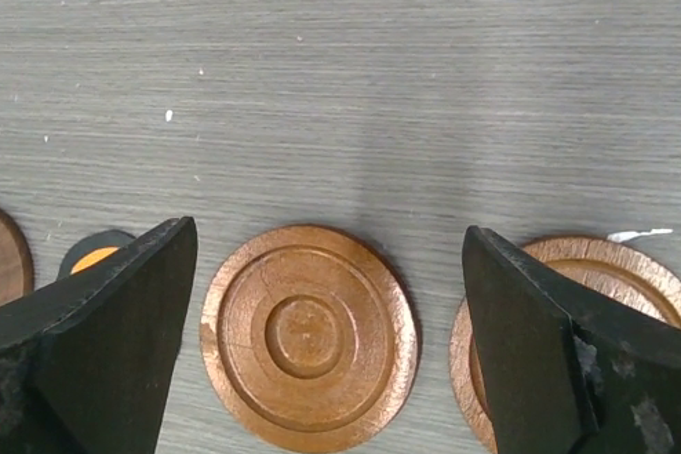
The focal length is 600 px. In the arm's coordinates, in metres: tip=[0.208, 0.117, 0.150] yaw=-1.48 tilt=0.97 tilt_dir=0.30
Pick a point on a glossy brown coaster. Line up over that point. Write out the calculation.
Glossy brown coaster: pixel (309, 333)
Going straight down, the gripper lands at: (415, 222)
Gap right in the image: about -0.051 m
Gap up in the image: about -0.055 m
Image right, in the arm's axes = (cos(yaw), sin(yaw)) = (cos(-1.48), sin(-1.48)) = (0.091, -0.996)
Image up, in the arm's axes = (-sin(yaw), cos(yaw)) = (0.996, 0.091)
Move = gap right * image right + gap up * image up = -0.051 * (0.091, -0.996) + (-0.055) * (0.996, 0.091) = (-0.059, 0.046) m
New position = tip + move = (0.208, 0.117) + (-0.059, 0.046) = (0.149, 0.163) m
Length of the move = sqrt((-0.059)^2 + 0.046^2) = 0.075 m
Lined up already (within 0.02 m)? 0.075 >= 0.02, so no
